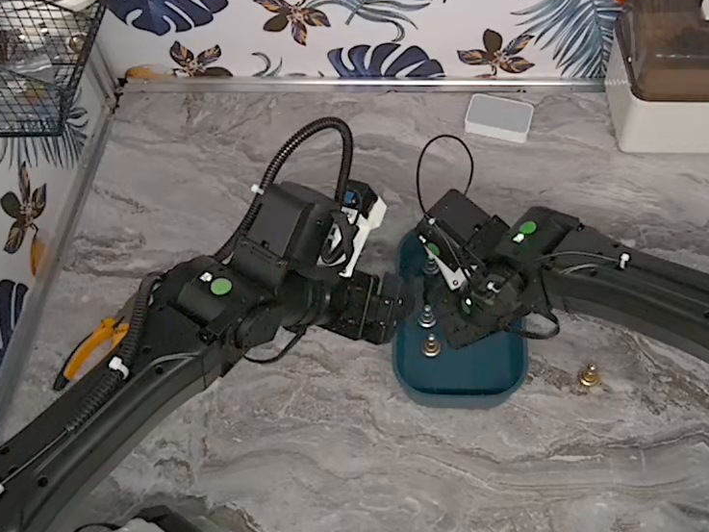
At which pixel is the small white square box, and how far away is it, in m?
(502, 117), 1.174 m
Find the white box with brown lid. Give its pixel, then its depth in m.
(681, 82), 1.043 m
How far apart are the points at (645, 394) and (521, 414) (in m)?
0.161
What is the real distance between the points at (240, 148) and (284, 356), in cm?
53.9
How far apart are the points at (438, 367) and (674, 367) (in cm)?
30.5
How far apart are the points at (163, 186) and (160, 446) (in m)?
0.403
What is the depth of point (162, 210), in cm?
108.4
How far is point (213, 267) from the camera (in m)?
0.568
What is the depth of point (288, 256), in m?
0.603
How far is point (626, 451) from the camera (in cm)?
85.9
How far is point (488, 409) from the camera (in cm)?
88.6
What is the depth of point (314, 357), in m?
0.933
